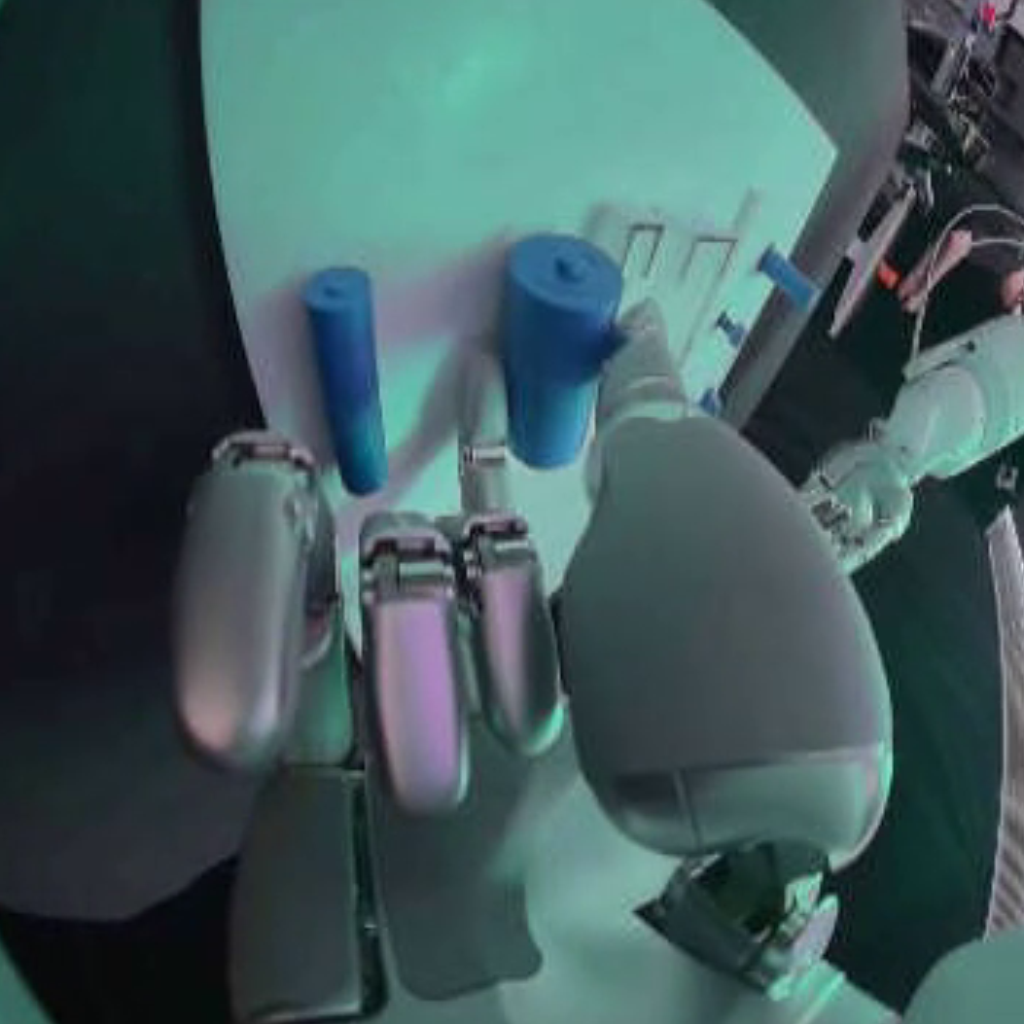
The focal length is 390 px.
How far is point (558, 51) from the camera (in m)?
0.08
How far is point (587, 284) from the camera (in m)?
0.11
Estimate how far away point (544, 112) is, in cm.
8.8
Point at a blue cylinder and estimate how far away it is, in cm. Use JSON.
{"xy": [339, 301], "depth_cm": 6.8}
